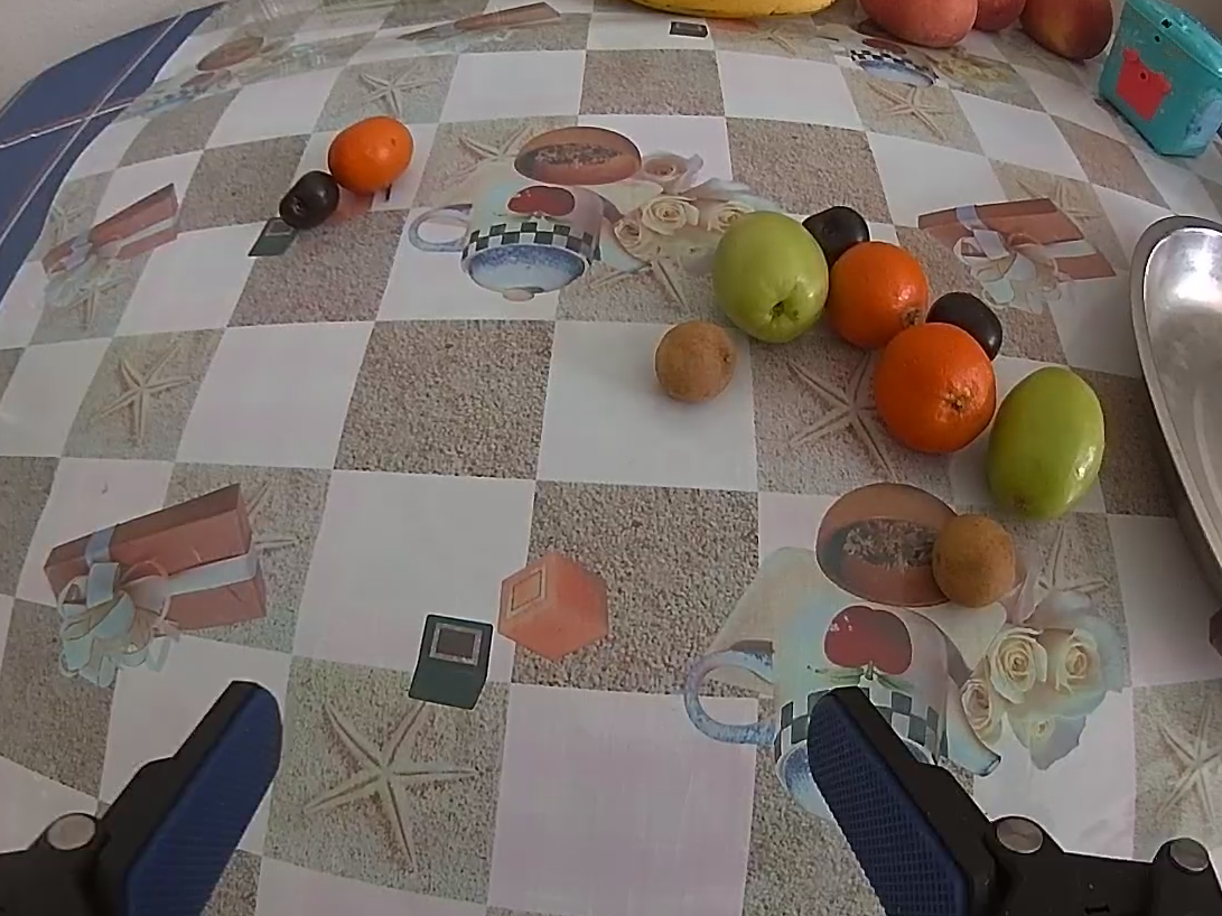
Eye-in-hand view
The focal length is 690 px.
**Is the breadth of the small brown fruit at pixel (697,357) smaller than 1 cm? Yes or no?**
no

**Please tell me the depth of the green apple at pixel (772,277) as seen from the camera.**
about 19.2 cm

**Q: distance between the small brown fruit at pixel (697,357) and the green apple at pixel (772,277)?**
about 3.5 cm

